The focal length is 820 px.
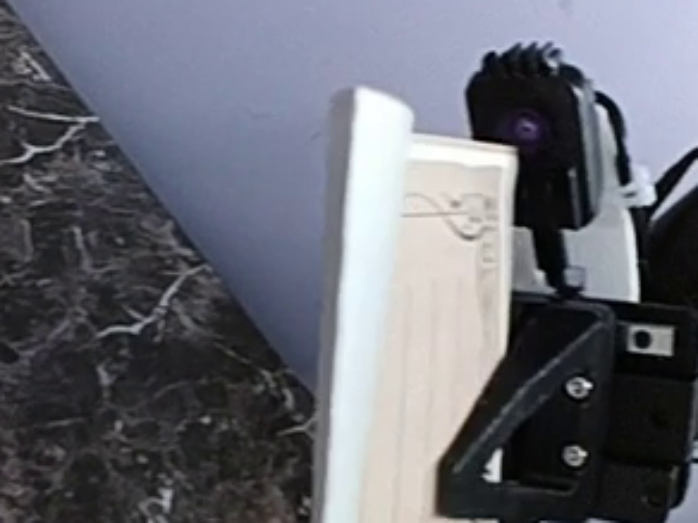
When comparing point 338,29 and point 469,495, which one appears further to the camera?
point 338,29

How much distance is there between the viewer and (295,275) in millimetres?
797

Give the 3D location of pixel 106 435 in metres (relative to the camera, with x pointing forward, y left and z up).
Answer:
(0.488, 0.151, -0.107)

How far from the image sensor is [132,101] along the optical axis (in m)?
0.809

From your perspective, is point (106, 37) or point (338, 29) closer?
point (338, 29)

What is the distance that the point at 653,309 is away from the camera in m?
0.230

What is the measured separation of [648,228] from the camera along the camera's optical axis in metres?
0.310

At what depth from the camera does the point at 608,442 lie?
230mm

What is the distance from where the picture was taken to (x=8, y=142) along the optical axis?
593mm

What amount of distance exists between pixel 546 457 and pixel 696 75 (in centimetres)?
55.2

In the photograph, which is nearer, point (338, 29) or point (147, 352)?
point (147, 352)

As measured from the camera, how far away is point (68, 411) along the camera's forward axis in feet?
1.550

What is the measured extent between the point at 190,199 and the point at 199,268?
121 mm

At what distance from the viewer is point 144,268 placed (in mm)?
642

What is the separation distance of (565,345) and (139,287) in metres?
0.460

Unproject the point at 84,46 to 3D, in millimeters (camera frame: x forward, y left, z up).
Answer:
(813, 272, 230)
